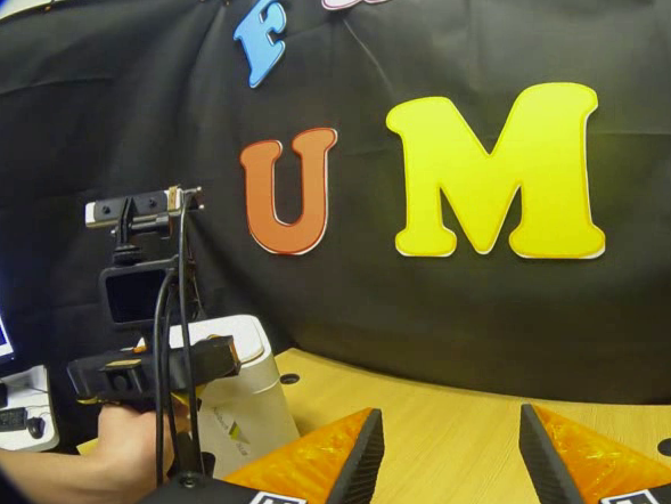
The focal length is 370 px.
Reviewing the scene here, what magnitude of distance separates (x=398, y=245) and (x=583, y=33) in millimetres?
547

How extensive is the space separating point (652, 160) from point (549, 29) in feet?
0.994

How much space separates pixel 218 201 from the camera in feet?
3.409

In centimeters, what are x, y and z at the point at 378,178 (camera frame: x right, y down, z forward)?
(7.7, -15.7, 67.6)

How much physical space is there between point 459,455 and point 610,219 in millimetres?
509

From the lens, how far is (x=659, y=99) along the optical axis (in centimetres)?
33.0

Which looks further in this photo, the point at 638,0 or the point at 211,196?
the point at 211,196

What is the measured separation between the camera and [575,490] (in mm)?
65

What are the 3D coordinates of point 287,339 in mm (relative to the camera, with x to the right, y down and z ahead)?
(-143, 268, 990)

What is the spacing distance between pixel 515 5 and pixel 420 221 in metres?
0.490

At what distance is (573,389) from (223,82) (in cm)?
127.1

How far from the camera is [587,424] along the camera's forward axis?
1.591 feet

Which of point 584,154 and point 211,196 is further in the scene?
point 211,196

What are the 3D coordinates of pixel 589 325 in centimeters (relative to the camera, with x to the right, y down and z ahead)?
(40.5, 14.2, 47.9)

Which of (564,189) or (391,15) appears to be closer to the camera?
(564,189)

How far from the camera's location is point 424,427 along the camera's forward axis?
2.007ft

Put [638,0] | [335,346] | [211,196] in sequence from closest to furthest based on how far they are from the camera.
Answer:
[638,0] → [335,346] → [211,196]

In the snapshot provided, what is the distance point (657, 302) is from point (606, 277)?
0.340 feet

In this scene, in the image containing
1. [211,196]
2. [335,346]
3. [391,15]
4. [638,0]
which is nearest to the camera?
[638,0]

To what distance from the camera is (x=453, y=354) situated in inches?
26.29

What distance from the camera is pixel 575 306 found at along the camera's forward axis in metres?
0.484

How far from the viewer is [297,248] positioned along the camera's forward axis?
2.775 ft

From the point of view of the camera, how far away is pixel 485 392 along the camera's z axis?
0.677 meters
